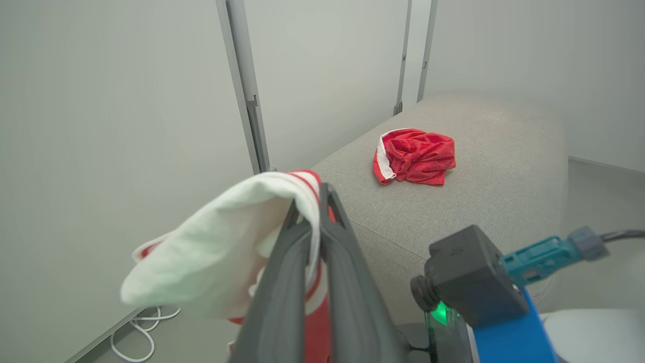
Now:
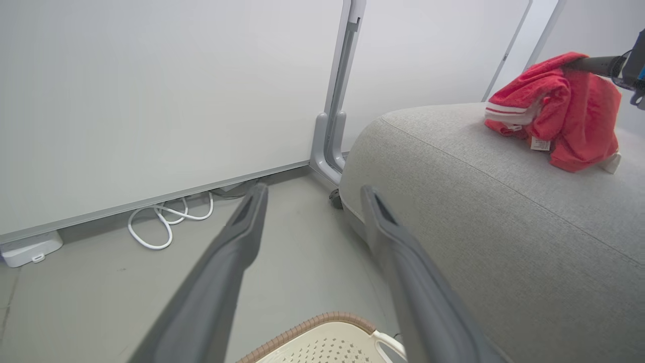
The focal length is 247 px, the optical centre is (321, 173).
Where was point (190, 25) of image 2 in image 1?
[101, 176]
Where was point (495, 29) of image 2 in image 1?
[386, 41]
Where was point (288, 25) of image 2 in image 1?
[192, 132]
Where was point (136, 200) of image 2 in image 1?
[110, 326]
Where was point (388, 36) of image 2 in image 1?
[288, 94]
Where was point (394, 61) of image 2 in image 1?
[302, 109]
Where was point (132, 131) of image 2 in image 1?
[84, 277]
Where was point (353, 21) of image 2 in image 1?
[251, 99]
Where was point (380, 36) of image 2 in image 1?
[281, 98]
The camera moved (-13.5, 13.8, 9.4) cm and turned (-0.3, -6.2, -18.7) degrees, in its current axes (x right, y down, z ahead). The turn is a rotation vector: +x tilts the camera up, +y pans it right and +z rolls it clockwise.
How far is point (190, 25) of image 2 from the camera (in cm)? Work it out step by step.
Same point in image 1: (101, 176)
Lens distortion: too large to triangulate
Depth ≈ 44.2 cm
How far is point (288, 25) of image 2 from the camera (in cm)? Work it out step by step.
Same point in image 1: (192, 132)
Lens distortion: small
Without the rotation = (192, 132) rotated by (0.3, 6.2, 18.7) degrees = (243, 99)
Parallax in y = 99 − 25 = 74 px
Pixels from centre = 99 − 173 = -74 px
Depth = (focal length × move down − pixels from centre × move ahead) ÷ parallax = (247 × 13.8 − (-74) × 9.4) ÷ 74 = (3408.6 − (-695.6)) ÷ 74 = 4104.2 ÷ 74 = 55.5 cm
